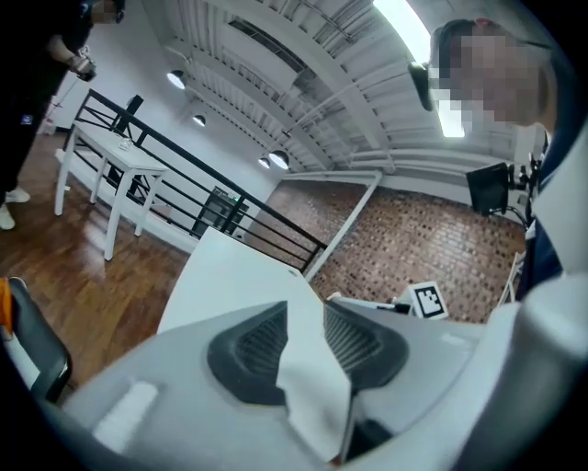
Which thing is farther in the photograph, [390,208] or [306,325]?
[390,208]

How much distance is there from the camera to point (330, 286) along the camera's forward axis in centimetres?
182.7

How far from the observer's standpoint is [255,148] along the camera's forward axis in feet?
15.577

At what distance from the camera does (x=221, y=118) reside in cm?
385.4

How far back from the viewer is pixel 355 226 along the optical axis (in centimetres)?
200.6

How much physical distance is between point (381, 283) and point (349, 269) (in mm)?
464

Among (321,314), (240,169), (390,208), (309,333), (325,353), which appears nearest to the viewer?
(325,353)

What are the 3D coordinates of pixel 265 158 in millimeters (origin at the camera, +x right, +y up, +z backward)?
(-1075, 2467, -4230)

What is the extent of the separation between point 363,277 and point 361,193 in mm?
1435

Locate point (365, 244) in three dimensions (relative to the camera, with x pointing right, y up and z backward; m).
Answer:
(0.917, -0.158, -1.755)

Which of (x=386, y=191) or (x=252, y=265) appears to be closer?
(x=252, y=265)

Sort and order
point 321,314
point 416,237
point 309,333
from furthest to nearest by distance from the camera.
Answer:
point 416,237
point 321,314
point 309,333

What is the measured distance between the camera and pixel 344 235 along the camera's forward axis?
2063 millimetres

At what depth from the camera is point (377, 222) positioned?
1.765m

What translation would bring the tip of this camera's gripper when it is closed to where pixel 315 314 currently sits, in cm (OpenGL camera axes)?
(6.4, -26.7, -38.3)

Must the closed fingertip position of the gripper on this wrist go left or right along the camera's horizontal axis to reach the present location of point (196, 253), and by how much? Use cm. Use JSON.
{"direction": "left", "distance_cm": 30.6}

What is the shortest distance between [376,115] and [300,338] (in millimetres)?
2459

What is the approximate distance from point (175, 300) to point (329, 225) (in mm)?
2419

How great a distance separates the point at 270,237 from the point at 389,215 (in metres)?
2.960

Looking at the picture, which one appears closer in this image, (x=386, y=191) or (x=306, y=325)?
(x=306, y=325)

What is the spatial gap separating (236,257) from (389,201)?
2.059 m

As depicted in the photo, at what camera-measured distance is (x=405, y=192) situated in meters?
1.600

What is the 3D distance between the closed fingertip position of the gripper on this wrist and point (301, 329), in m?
0.347

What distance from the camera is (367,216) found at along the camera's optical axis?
191.2cm

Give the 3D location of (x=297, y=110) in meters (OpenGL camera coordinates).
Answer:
(-0.002, 2.442, -2.243)

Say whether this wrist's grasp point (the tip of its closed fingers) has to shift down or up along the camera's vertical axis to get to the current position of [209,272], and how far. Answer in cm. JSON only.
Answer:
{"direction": "down", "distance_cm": 5.6}

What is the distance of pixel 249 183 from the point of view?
16.745 ft
